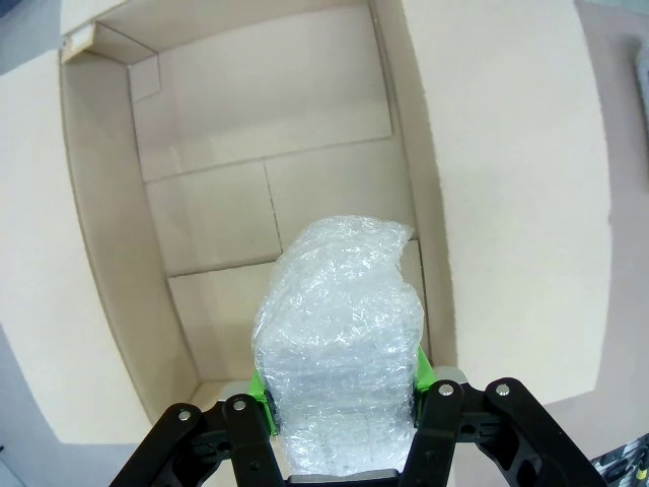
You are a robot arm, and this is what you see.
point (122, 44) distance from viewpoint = 0.254 meters.
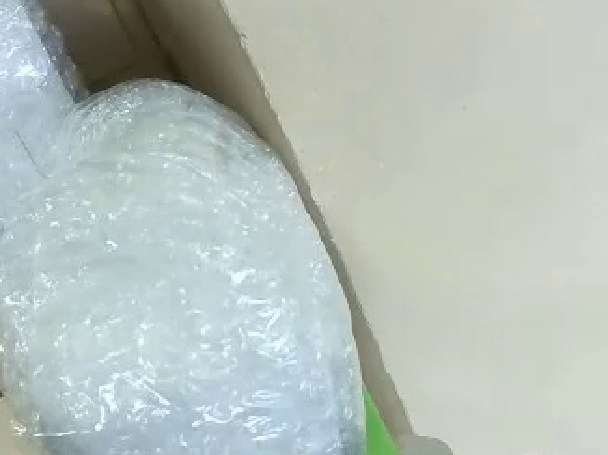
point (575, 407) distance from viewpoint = 0.228 meters.
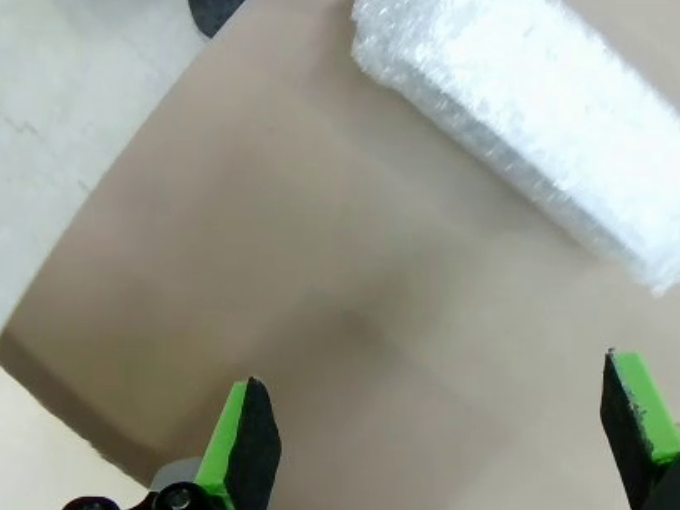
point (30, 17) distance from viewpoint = 1.096 meters.
